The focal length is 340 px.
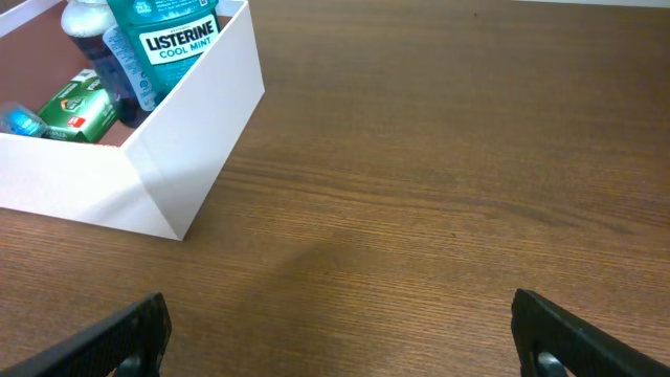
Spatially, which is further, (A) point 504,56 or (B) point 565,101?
(A) point 504,56

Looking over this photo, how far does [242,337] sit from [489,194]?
21.4 cm

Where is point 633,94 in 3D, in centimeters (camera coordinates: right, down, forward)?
(32.3, -9.9, 35.9)

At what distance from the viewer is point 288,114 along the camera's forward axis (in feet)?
1.132

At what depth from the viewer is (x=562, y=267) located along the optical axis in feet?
0.768

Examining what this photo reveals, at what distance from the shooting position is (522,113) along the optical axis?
0.342 metres

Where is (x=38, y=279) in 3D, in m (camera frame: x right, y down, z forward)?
(-0.204, 0.064, 0.234)

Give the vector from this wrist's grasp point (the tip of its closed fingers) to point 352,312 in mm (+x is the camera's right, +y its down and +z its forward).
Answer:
(13, 45, 122)

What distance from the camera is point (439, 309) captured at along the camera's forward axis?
217 millimetres

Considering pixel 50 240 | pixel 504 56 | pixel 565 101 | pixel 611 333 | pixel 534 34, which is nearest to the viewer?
pixel 611 333

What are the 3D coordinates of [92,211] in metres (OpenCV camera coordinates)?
(-0.171, 0.017, 0.241)

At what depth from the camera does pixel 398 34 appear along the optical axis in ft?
1.489

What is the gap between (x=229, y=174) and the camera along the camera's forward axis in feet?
0.963

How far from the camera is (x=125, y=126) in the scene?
33.1 cm

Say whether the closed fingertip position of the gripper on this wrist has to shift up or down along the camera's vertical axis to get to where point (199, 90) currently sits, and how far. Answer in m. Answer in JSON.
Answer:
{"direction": "up", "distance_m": 0.104}

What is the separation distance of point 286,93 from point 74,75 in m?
0.217

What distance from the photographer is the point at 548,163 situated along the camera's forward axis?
0.975 feet

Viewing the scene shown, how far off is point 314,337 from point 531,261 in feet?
0.522

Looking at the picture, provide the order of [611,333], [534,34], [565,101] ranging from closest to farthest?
1. [611,333]
2. [565,101]
3. [534,34]

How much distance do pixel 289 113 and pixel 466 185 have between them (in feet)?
0.602

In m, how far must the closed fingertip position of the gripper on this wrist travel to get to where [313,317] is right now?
0.130

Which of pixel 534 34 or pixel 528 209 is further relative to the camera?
pixel 534 34

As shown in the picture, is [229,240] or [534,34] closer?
[229,240]

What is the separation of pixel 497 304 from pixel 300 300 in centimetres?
12.8

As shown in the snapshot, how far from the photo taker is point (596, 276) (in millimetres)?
229

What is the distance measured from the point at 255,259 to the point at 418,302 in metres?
0.115

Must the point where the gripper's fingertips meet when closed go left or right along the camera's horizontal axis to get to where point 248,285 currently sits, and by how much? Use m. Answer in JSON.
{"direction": "left", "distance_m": 0.056}
